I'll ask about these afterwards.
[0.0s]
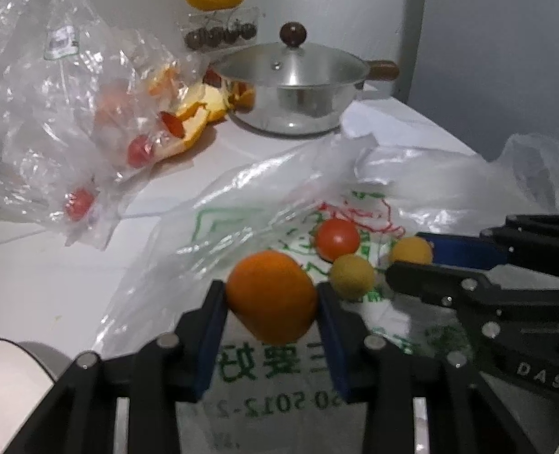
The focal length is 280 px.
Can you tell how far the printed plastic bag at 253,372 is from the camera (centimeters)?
13
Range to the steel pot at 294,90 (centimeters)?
23
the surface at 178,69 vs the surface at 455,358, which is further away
surface at 178,69
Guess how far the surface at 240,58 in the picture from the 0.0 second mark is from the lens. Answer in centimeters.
26
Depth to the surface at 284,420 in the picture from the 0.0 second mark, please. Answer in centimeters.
12
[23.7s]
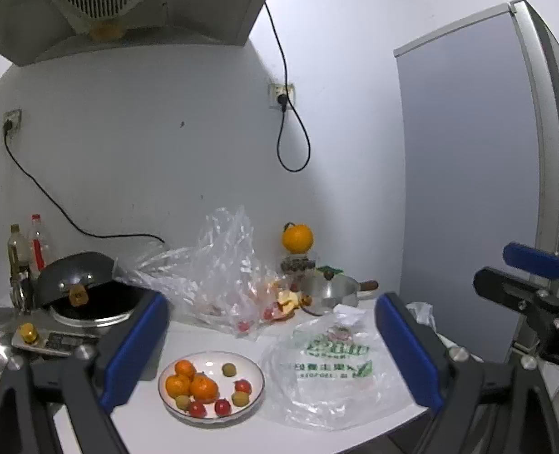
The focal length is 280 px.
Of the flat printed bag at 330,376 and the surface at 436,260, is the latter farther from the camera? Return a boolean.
true
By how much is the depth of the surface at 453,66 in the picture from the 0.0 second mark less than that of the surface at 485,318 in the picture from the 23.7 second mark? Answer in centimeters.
20
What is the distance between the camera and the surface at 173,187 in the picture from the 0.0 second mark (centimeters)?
23
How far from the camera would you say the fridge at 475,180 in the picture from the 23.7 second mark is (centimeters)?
58
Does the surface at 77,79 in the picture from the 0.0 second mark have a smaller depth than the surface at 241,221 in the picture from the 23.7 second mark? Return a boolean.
true
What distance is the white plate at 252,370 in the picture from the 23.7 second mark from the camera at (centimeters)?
44
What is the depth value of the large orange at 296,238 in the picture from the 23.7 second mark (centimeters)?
83
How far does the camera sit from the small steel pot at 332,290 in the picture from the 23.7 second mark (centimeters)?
71
